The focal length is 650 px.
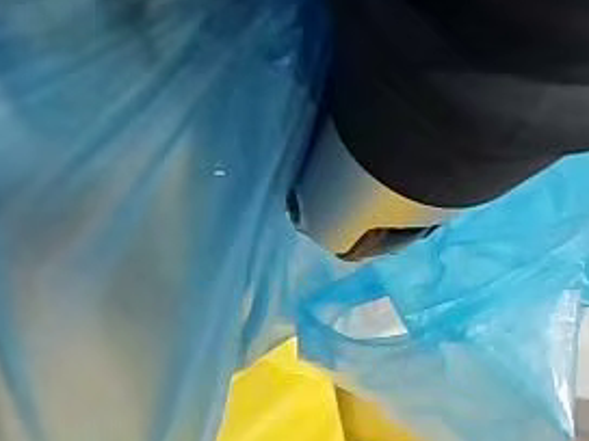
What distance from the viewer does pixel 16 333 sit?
117 millimetres

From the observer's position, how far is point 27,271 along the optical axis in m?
0.11

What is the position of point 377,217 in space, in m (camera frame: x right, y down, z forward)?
(0.013, -0.001, 0.104)

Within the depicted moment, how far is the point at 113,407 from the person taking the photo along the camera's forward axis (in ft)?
0.43

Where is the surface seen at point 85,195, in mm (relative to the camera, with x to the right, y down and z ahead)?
(-32, -4, 104)

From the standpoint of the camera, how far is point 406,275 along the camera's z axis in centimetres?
14.7

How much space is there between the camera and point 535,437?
15.6cm

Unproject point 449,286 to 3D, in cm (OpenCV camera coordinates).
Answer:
(3.4, 1.4, 14.6)

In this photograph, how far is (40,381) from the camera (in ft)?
0.41

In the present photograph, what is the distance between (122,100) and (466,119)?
0.06m

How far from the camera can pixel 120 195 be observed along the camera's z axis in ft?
0.34

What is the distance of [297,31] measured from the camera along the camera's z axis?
94 millimetres

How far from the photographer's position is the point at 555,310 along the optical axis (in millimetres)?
147

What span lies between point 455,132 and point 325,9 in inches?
1.01
